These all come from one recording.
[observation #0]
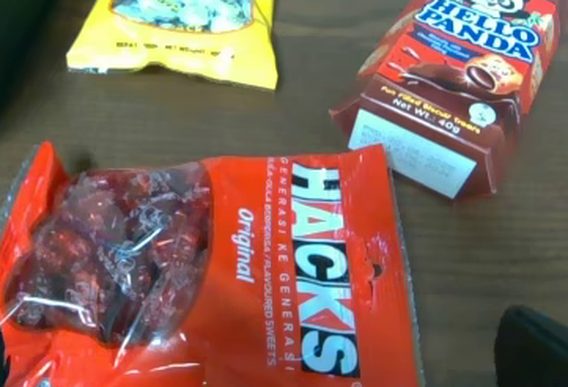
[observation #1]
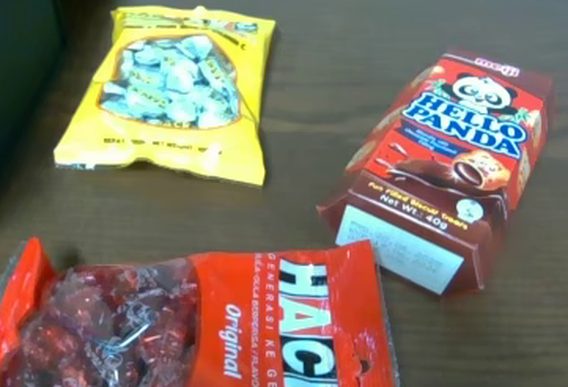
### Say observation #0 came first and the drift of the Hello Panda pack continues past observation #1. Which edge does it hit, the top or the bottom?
The bottom

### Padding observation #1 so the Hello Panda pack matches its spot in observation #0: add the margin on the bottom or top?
Bottom

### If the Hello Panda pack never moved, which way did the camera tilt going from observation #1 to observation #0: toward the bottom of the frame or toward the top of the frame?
Toward the bottom of the frame

